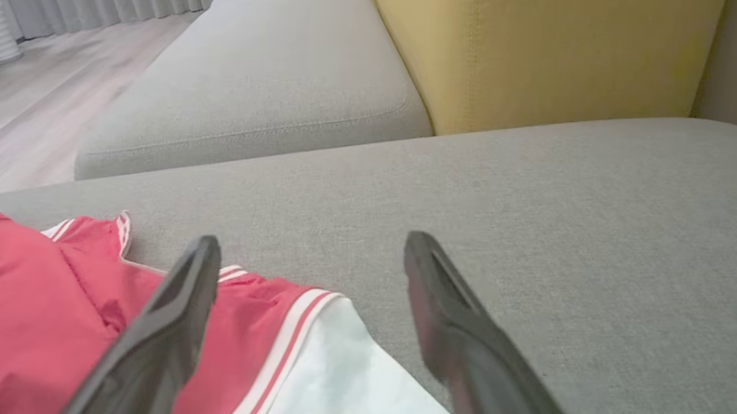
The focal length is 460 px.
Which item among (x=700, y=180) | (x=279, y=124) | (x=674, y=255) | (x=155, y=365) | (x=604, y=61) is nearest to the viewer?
(x=155, y=365)

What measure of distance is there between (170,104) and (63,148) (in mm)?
1123

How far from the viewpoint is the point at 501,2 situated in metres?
0.533

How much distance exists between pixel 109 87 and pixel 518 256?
2.283 m

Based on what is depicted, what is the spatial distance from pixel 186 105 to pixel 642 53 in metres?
0.612

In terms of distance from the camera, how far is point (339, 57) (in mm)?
811

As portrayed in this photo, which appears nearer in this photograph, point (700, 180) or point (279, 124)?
point (700, 180)

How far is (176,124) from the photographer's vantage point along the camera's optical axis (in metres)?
0.662

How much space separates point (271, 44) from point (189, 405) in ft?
2.664

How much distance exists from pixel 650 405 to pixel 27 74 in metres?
3.242

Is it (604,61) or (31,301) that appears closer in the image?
(31,301)

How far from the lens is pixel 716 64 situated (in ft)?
1.949

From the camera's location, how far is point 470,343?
0.263 feet

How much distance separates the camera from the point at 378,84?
72.0cm

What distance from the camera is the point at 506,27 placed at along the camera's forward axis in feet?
1.792

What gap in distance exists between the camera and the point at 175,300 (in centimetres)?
8.3

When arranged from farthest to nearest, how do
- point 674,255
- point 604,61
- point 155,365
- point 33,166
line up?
point 33,166
point 604,61
point 674,255
point 155,365

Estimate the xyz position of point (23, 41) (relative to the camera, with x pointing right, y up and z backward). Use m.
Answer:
(-2.862, 1.391, -3.437)

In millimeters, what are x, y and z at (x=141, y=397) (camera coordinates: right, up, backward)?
(-34, -29, -65)

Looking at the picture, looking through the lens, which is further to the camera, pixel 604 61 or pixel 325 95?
pixel 325 95

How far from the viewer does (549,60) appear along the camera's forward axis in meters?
0.565

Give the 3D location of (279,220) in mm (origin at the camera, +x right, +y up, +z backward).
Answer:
(-73, -11, -367)

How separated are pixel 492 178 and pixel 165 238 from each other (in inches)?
10.94
